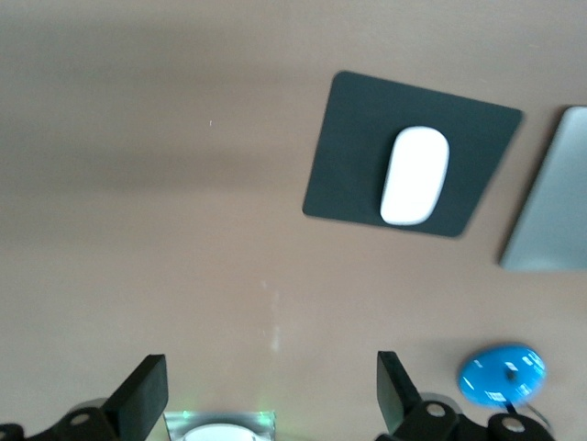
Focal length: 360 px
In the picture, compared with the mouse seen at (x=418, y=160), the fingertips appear lower.
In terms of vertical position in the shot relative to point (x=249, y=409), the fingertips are further up.
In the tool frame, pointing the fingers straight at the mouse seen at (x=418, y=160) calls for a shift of 13.7 cm right and 11.0 cm up.
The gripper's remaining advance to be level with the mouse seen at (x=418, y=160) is 21.4 cm.
